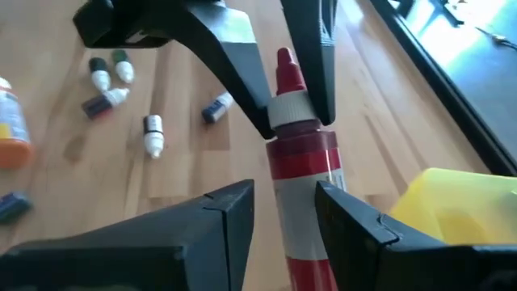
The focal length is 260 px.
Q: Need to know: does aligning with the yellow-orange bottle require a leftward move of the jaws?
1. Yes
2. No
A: 1
